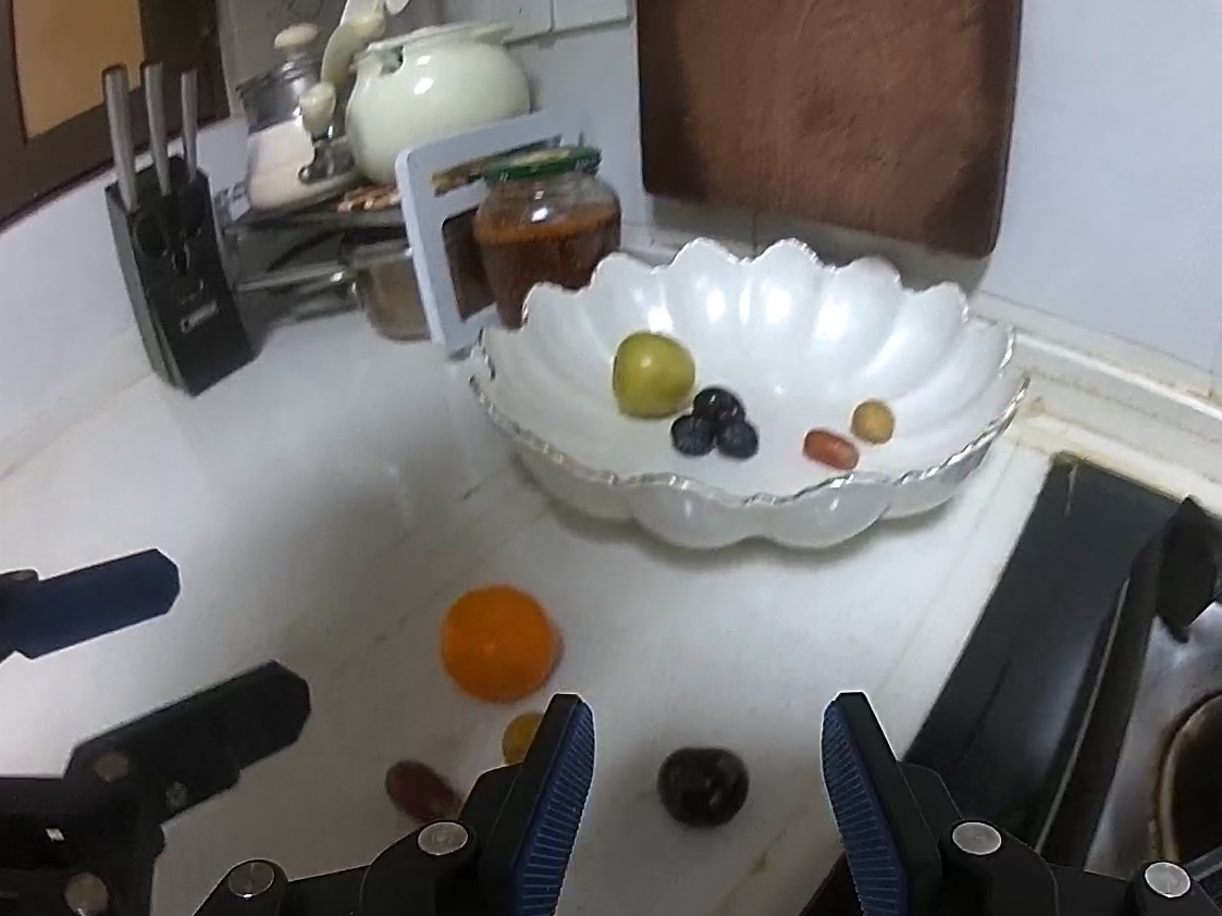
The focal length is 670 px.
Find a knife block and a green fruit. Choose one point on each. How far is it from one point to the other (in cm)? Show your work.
Knife block: pixel (168, 240), depth ≈ 40.3 cm
Green fruit: pixel (652, 368), depth ≈ 35.4 cm
Difference across the image ≈ 47.2 cm
Depth difference = 40.3 - 35.4 = 4.9 cm
Distance = √(difference across the image² + depth difference²) = √(47.2² + 4.9²) = 47.5 cm
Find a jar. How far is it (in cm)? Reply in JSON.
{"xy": [548, 220], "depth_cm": 39.1}
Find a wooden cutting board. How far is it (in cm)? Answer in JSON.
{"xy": [779, 9], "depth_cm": 32.3}
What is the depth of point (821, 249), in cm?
44.6
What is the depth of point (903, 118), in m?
0.325
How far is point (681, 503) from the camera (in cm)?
24.1
